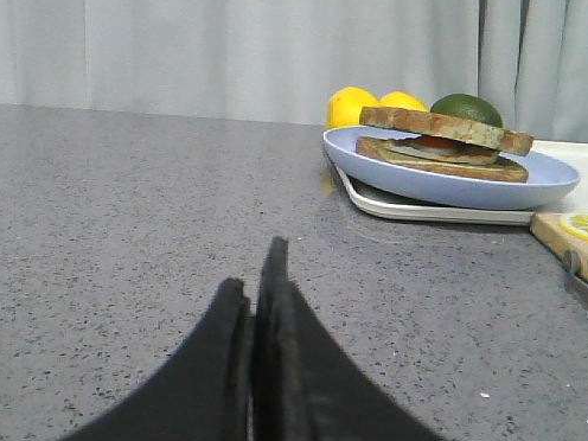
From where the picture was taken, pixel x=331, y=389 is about 8.0 cm away.
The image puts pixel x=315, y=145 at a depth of 69.0 cm.
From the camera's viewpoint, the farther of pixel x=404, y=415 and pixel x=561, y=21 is pixel x=561, y=21.
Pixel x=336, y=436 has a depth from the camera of 6.8 cm.
